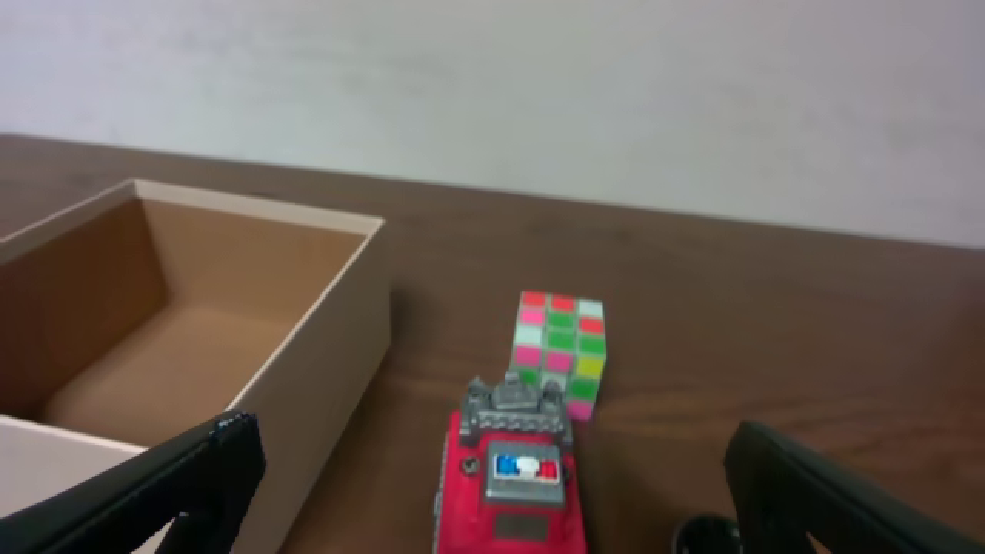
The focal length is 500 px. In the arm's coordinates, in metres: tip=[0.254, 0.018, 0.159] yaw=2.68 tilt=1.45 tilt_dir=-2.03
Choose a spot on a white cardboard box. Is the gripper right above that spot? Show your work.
White cardboard box: pixel (196, 299)
Where the gripper would land: below the picture
Offset right in the picture: about -0.219 m
Offset up in the picture: about 0.245 m
Picture right, in the arm's axes = (cos(yaw), sin(yaw)) = (cos(2.68), sin(2.68)) = (-0.895, 0.445)
Picture up, in the arm's axes = (-sin(yaw), cos(yaw)) = (-0.445, -0.895)
Move = offset right * picture right + offset up * picture up = -0.219 * (-0.895, 0.445) + 0.245 * (-0.445, -0.895) = (0.087, -0.317) m
Target = tip + move = (0.254, 0.018) + (0.087, -0.317) = (0.341, -0.299) m
Length of the move = sqrt(0.087^2 + (-0.317)^2) = 0.329 m
Lined up (within 0.02 m)? 0.329 >= 0.02, so no
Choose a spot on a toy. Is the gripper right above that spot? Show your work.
Toy: pixel (559, 337)
Where the gripper would land: below the picture
Offset right in the picture: about 0.044 m
Offset up in the picture: about 0.174 m
Picture right, in the arm's axes = (cos(yaw), sin(yaw)) = (cos(2.68), sin(2.68)) = (-0.895, 0.445)
Picture up, in the arm's axes = (-sin(yaw), cos(yaw)) = (-0.445, -0.895)
Move = offset right * picture right + offset up * picture up = 0.044 * (-0.895, 0.445) + 0.174 * (-0.445, -0.895) = (-0.117, -0.136) m
Target = tip + move = (0.254, 0.018) + (-0.117, -0.136) = (0.137, -0.118) m
Length of the move = sqrt((-0.117)^2 + (-0.136)^2) = 0.179 m
Lined up (within 0.02 m)? 0.179 >= 0.02, so no
